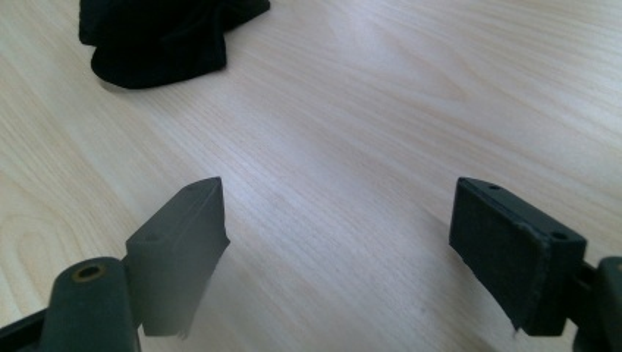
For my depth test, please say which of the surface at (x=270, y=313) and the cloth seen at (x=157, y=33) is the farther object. The cloth seen at (x=157, y=33).
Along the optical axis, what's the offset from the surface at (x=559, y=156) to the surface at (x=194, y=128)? 2.3 cm.
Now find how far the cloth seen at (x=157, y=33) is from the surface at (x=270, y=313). 13.8 cm.
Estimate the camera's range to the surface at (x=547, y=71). 14.5 cm.
